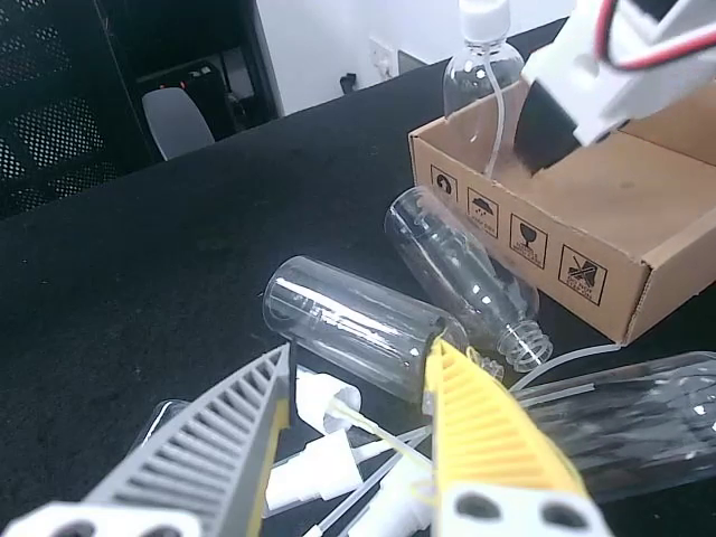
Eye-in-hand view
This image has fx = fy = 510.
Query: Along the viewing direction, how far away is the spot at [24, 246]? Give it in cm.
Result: The spot at [24, 246] sits about 41.8 centimeters away.
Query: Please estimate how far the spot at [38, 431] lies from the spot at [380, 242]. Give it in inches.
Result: Somewhere around 9.0 inches.
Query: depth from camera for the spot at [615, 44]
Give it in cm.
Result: It's 14.3 centimeters away.
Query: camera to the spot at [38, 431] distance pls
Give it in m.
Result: Close to 0.280 meters.
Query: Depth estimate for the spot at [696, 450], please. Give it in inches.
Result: Close to 7.8 inches.
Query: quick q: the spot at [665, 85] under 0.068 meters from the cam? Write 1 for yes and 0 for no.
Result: 0
